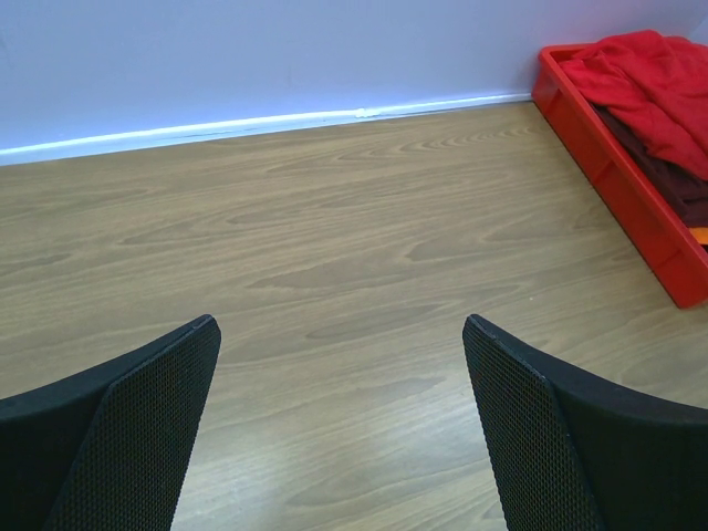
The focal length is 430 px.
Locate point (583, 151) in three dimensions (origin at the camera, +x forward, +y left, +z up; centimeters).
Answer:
(62.0, -32.7, 17.3)

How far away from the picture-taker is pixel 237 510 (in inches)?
14.68

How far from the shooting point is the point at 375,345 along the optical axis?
0.463m

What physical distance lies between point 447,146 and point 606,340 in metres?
0.333

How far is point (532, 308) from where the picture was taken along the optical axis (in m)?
0.509

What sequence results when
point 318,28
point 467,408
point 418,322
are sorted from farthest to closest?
point 318,28 > point 418,322 > point 467,408

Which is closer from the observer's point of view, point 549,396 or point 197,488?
point 549,396

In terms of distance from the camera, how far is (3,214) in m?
0.492

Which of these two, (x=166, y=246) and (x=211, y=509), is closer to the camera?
(x=211, y=509)

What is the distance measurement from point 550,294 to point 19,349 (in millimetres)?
576

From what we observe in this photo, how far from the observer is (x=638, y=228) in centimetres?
55.8

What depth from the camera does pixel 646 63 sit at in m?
0.626

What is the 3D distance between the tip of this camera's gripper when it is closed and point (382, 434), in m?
0.305

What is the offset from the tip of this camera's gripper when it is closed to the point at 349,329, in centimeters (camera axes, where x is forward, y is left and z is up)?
(32.0, 0.2, -4.4)

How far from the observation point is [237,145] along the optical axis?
0.585 meters

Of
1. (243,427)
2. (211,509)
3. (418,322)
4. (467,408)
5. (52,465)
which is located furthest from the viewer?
(418,322)

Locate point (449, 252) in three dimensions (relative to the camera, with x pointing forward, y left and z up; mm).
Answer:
(535, -114, 22)

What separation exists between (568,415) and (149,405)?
3.52 inches

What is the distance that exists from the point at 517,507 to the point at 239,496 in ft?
1.120

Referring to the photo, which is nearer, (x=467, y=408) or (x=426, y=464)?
(x=426, y=464)

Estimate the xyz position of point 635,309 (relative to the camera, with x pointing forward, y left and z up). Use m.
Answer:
(0.525, -0.341, -0.047)

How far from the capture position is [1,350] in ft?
1.367

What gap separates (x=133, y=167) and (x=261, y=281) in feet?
0.774

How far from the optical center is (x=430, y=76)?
0.642 m

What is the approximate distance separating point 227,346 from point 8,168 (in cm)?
36.7

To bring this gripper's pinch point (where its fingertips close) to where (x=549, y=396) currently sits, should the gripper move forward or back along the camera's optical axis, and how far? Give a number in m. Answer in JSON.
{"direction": "back", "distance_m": 0.065}

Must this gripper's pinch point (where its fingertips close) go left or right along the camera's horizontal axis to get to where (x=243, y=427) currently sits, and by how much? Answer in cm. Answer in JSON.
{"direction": "left", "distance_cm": 10.0}
